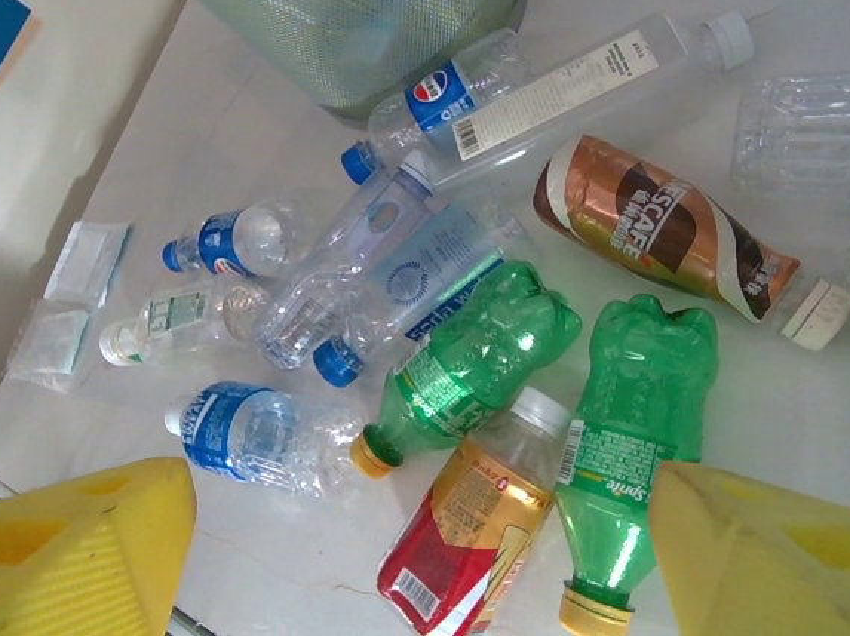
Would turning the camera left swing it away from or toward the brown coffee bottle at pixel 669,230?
away from

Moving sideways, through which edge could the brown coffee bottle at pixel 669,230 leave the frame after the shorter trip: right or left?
right

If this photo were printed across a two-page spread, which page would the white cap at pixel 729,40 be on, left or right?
right

